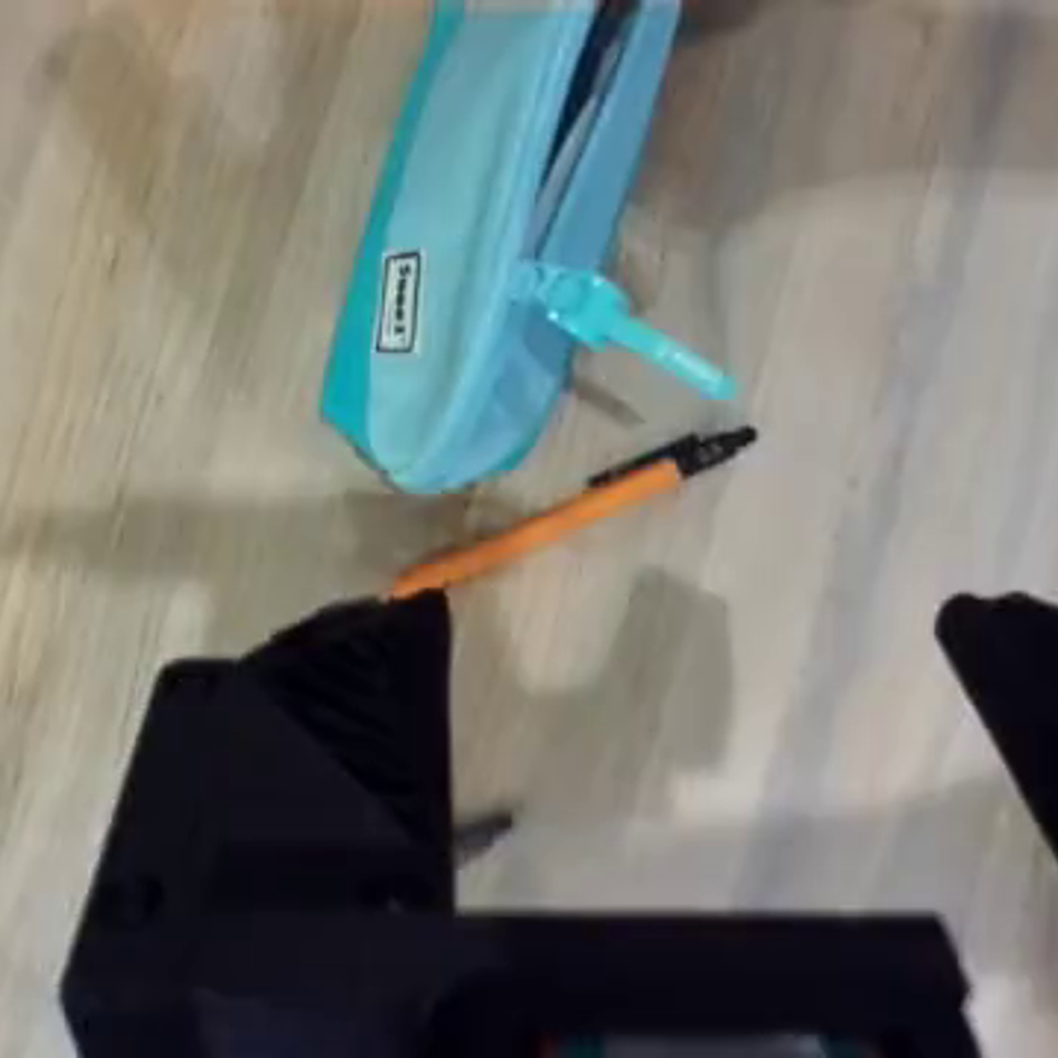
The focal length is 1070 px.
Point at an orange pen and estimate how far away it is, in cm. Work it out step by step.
Position in the image: (650, 474)
Endpoints: (390, 592), (754, 429)
Size in the image = √((754 - 390)² + (592 - 429)²) = 399 px
Physical size ≈ 14.7 cm
Depth = focal length · physical size / size in the image = 1070 · 14.7 / 399 = 39.4 cm
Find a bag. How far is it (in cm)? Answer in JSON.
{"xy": [480, 295], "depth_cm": 30.0}
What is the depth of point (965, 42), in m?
0.421
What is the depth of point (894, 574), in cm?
40.8
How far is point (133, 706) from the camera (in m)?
0.374
